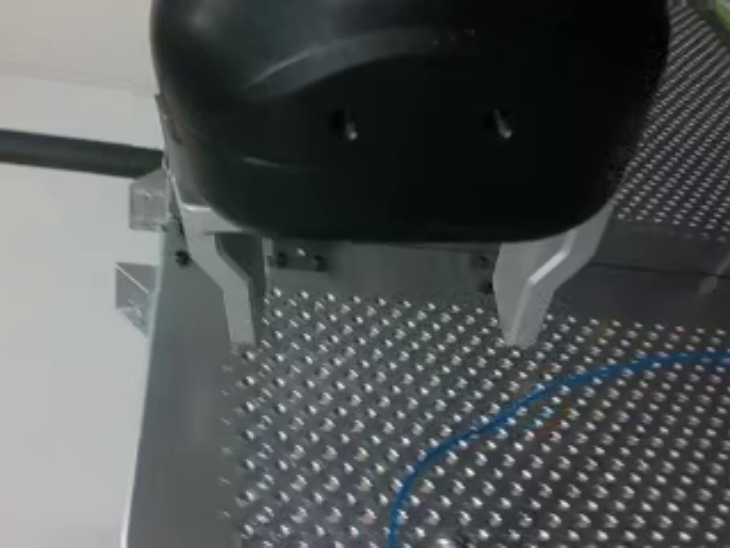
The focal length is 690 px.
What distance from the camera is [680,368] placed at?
55.9cm

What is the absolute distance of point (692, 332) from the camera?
59.4 centimetres

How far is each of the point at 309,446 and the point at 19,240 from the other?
0.26 meters

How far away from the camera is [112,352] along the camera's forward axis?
442 mm

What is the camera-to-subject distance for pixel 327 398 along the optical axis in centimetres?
45.3

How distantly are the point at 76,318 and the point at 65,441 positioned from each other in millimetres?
96

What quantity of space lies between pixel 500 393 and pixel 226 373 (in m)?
0.19

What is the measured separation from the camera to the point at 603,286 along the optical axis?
1.985 ft

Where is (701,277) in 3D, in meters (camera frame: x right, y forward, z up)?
(0.306, 0.651, -0.004)

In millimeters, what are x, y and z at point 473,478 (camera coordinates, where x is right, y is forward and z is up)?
(68, 438, -129)

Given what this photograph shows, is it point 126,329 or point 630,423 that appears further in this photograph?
point 630,423

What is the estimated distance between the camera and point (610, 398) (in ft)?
1.70

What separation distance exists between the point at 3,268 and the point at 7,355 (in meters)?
0.08

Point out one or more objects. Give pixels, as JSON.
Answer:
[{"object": "blue cable", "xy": [477, 430]}]

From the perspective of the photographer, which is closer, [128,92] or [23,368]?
[23,368]

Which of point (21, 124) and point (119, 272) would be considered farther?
point (21, 124)

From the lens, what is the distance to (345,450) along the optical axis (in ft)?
1.40

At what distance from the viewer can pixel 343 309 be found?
0.51m
